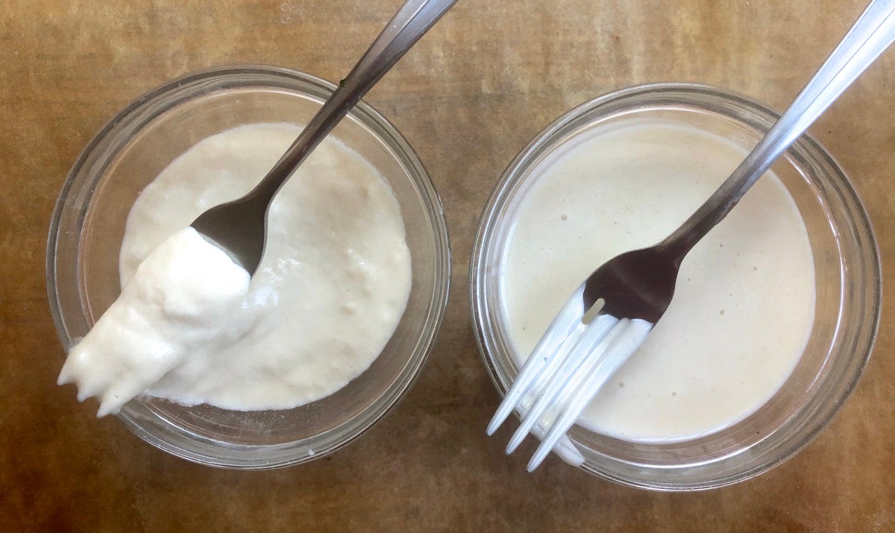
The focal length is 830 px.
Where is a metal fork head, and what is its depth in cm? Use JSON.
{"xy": [588, 344], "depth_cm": 21.3}
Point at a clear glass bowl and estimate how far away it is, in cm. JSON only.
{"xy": [831, 309], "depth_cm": 23.8}
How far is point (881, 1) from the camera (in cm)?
18.9
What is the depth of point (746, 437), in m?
0.240
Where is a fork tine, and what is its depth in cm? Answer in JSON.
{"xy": [594, 383], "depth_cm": 21.4}
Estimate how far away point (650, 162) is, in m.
0.231
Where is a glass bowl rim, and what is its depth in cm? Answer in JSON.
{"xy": [632, 103], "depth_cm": 23.0}
